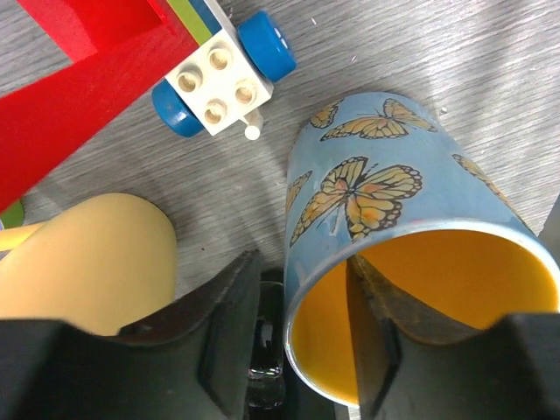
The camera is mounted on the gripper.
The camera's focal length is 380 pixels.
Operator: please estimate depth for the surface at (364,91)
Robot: approx. 184 mm
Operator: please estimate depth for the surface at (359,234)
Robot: approx. 96 mm
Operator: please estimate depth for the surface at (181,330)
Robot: approx. 73 mm
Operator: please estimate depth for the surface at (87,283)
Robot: approx. 153 mm
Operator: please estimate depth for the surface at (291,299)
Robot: approx. 106 mm
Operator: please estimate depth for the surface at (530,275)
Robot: approx. 109 mm
